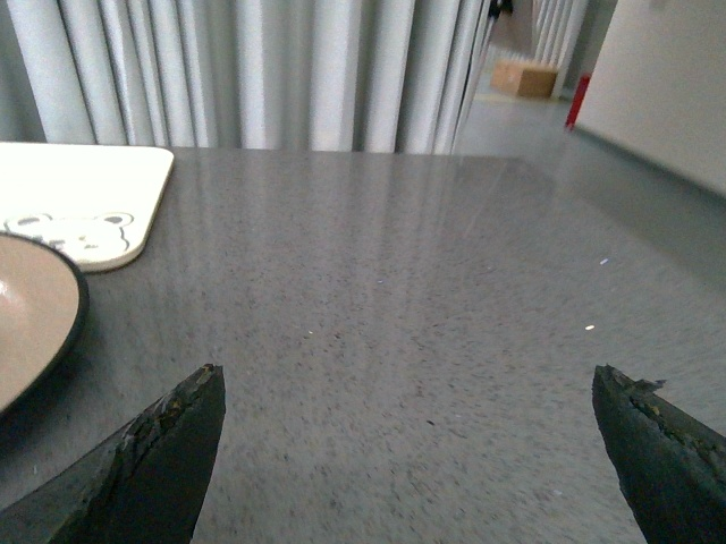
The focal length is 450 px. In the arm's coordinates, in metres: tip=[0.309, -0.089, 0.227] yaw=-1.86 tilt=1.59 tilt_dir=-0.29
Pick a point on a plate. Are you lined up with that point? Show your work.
Plate: at (43, 289)
Where the gripper would land if lowered straight down: below the picture
Offset right in the picture ~ -0.184 m
Offset up in the picture ~ 0.142 m
Picture right, in the arm's axes = (cos(yaw), sin(yaw)) = (cos(-1.86), sin(-1.86)) = (-0.285, -0.958)
Picture up, in the arm's axes = (-sin(yaw), cos(yaw)) = (0.958, -0.285)
Move = offset right * picture right + offset up * picture up = -0.184 * (-0.285, -0.958) + 0.142 * (0.958, -0.285) = (0.188, 0.136) m
New position = tip + move = (0.309, -0.089) + (0.188, 0.136) = (0.497, 0.047) m
Length of the move = sqrt(0.188**2 + 0.136**2) = 0.232 m
Lined up (within 0.02 m)? 0.232 >= 0.02, so no
